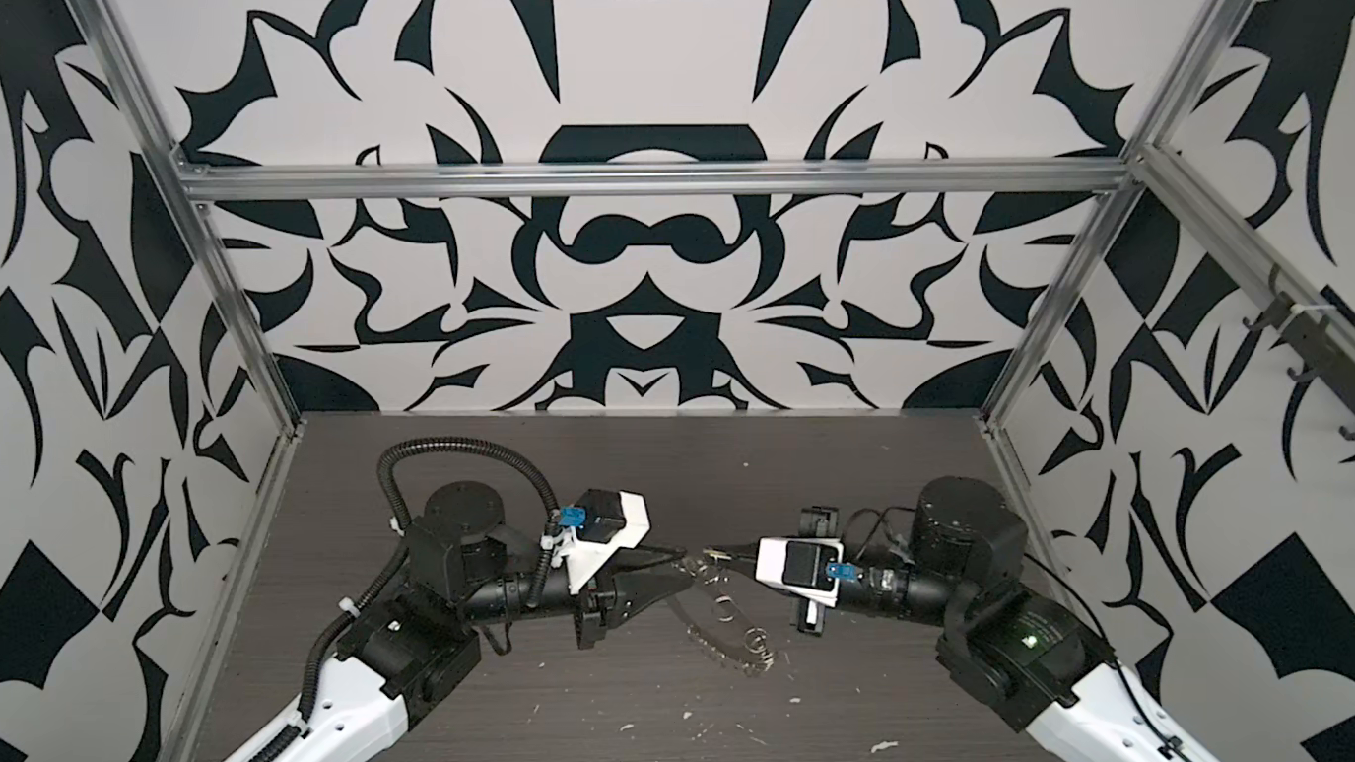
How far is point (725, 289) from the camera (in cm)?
109.7
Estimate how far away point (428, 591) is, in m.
0.55
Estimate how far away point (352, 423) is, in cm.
123.9
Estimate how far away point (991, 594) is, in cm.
52.1
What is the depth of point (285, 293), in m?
1.09
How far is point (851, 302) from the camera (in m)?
1.12
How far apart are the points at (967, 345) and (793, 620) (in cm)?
77.0
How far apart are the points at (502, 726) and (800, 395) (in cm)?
72.4
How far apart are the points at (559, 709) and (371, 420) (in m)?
0.62
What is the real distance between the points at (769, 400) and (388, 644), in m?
0.89
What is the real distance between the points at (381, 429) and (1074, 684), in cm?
106.1
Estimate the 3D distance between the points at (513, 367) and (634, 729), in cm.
60.1
